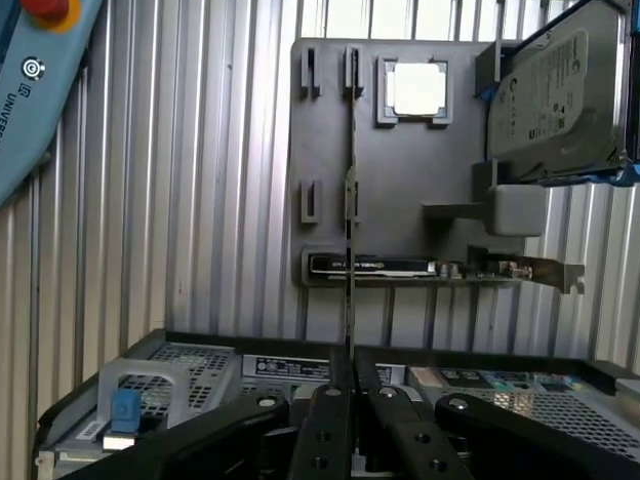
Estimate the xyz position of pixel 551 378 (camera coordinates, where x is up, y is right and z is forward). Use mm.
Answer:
(-121, 201, 347)

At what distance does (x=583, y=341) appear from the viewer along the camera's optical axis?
0.380 m

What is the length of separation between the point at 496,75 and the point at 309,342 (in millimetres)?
270

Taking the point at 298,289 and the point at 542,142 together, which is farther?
the point at 298,289

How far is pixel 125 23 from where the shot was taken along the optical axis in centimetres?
34.5

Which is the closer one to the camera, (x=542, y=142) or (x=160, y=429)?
(x=160, y=429)

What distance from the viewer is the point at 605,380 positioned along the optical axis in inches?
13.05

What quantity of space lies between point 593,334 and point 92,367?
0.465m

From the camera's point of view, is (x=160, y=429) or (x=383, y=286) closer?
(x=160, y=429)

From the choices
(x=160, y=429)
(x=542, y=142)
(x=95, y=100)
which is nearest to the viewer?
(x=160, y=429)

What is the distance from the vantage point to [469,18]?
0.359 m

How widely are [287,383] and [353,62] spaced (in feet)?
0.901

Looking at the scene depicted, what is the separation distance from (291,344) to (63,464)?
0.191 m

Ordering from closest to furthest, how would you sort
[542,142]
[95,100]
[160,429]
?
[160,429] → [542,142] → [95,100]

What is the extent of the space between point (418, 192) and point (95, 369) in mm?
329

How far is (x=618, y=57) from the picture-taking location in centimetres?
21.3

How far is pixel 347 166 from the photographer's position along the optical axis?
35.2 centimetres

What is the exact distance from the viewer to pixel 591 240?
376 mm

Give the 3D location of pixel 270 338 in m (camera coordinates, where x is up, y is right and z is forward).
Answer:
(-0.087, -0.044, 0.353)

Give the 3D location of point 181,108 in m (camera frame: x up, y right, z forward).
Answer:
(0.115, -0.121, 0.352)

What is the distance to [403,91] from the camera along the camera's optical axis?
338 mm

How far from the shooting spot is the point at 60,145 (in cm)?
34.6

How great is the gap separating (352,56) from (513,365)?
302mm
